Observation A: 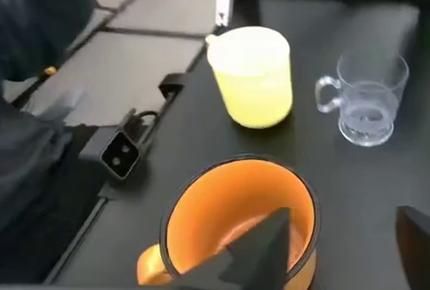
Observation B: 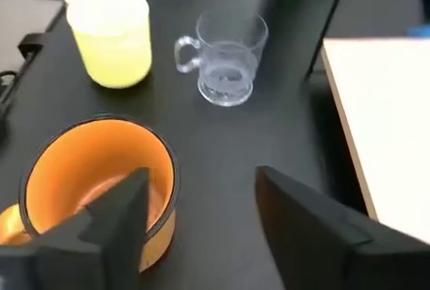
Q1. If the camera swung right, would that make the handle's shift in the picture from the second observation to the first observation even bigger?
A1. no

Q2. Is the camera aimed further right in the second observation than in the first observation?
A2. yes

